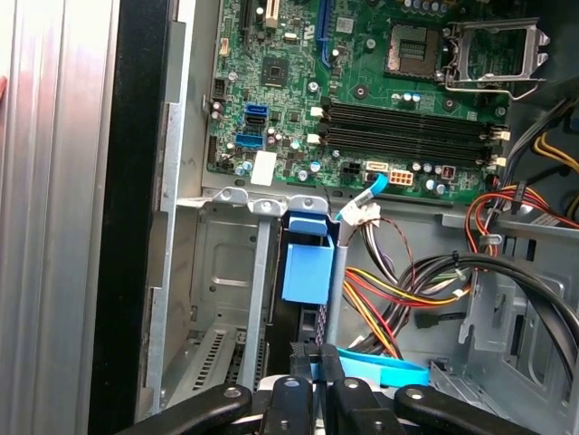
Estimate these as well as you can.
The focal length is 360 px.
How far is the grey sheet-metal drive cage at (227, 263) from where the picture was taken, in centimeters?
32.1 centimeters
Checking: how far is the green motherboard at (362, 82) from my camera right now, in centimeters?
29.7 centimeters
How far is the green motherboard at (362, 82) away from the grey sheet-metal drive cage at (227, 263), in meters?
0.194 meters
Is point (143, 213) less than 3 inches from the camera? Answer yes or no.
No
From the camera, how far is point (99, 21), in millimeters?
308 millimeters
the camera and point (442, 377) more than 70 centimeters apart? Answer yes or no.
No
